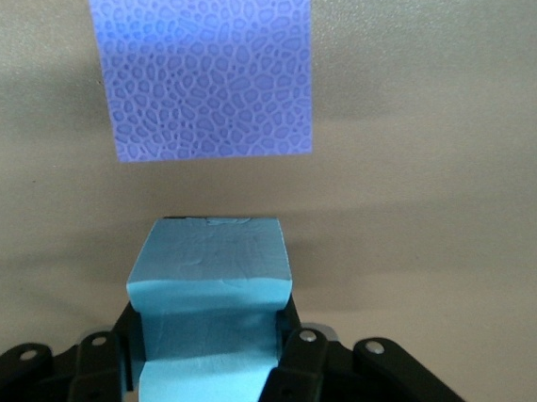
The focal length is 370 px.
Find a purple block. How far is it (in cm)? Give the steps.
Position in the image: (207, 54)
Endpoints: (100, 56), (310, 54)
Size in pixels = sqrt((310 - 100)^2 + (56 - 54)^2) = 210 px
Real size ≈ 5.6 cm
Distance from the camera = focal length * real size / size in pixels = 370 * 5.6 / 210 = 9.9 cm
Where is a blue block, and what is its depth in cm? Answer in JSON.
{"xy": [209, 290], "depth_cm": 13.6}
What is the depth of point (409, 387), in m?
0.09
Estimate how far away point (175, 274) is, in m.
0.14
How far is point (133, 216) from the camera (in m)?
0.18
